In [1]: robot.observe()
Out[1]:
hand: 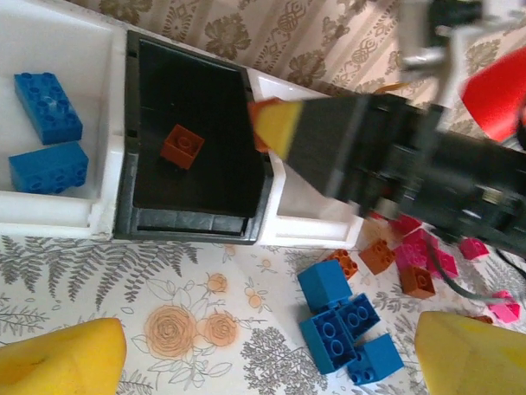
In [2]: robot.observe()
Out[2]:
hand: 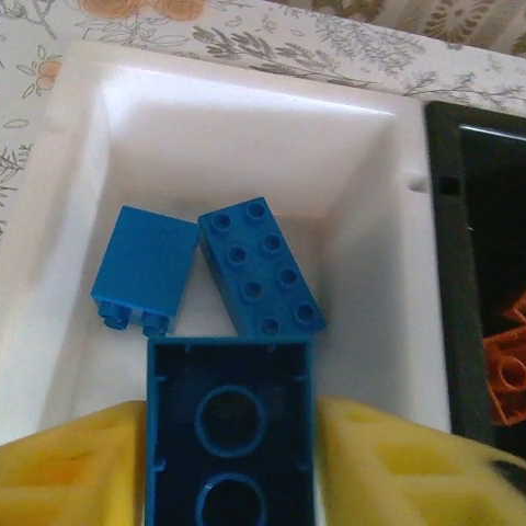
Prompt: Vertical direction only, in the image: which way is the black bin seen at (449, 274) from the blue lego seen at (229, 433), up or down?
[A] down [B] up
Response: [B]

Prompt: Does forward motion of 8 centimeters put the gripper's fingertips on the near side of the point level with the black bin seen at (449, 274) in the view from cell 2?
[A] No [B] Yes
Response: [A]

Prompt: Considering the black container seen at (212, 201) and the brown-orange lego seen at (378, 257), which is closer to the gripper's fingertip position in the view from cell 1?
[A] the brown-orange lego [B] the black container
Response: [B]

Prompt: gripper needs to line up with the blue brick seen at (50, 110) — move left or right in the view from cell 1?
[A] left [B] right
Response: [A]

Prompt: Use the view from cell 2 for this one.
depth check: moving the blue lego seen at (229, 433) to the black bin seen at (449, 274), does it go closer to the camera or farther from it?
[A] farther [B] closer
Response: [A]

